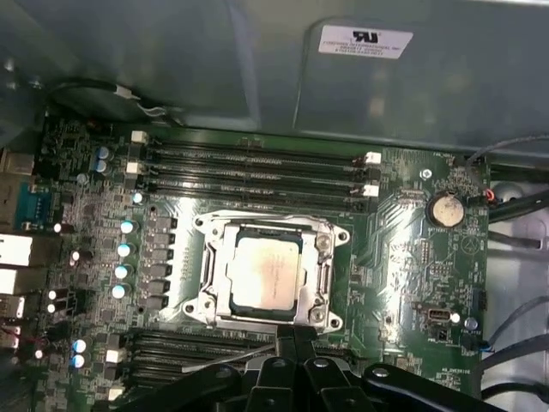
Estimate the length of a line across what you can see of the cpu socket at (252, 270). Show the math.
Actual size ≈ 8.4 cm
Edge pixels: (201, 266), (331, 278)
Apparent size = √((331 - 201)² + (278 - 266)²) = 131 px
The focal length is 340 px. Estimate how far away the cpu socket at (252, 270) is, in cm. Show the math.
Distance from the camera = focal length · actual size / apparent size = 340 · 8.4 / 131 = 21.8 cm
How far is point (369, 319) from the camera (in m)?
0.223
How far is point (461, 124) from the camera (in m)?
0.187
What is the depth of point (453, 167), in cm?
23.0
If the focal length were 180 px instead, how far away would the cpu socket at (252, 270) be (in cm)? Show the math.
Distance from the camera = focal length · actual size / apparent size = 180 · 8.4 / 131 = 11.5 cm
